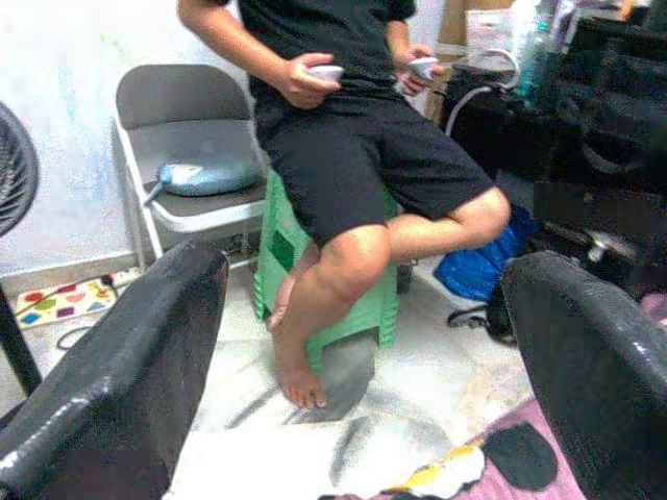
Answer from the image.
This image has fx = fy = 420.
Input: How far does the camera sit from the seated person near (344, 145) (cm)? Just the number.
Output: 81.7
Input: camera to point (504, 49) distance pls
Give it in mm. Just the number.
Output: 1253
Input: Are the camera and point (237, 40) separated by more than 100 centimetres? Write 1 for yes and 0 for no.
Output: 0
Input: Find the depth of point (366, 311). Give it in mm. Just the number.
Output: 1126
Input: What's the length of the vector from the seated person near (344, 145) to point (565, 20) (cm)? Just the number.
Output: 78.1
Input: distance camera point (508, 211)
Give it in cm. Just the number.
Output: 90.5
